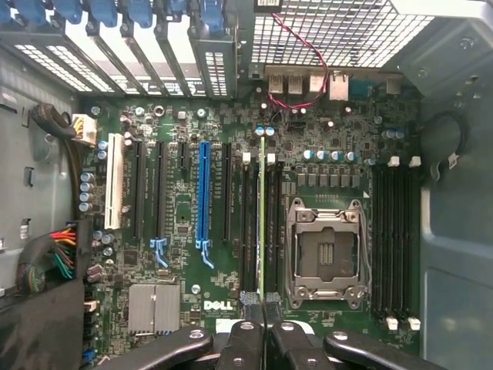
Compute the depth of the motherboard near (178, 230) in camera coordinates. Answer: About 28.2 cm.
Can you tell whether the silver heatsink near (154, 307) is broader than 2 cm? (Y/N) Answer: Y.
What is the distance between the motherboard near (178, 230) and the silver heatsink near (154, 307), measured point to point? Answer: About 7.1 cm.
